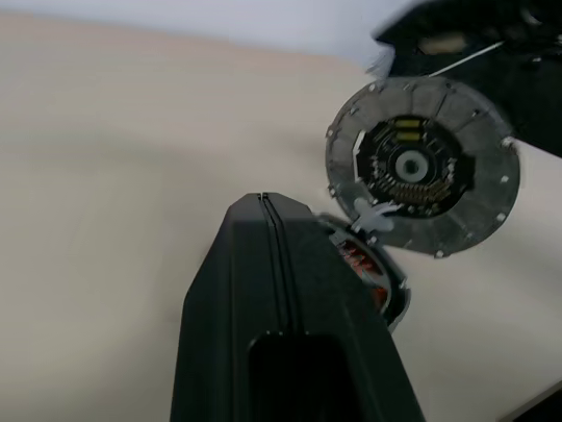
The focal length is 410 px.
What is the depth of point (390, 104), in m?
0.177
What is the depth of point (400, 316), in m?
0.164
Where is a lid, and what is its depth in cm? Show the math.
Position in the image: (422, 148)
Endpoints: (327, 167), (518, 167)
Size in pixels = 518 - 327 = 191 px
Actual size ≈ 7.8 cm
Depth = focal length * actual size / size in pixels = 410 * 7.8 / 191 = 16.7 cm
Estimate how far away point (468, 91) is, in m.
0.159
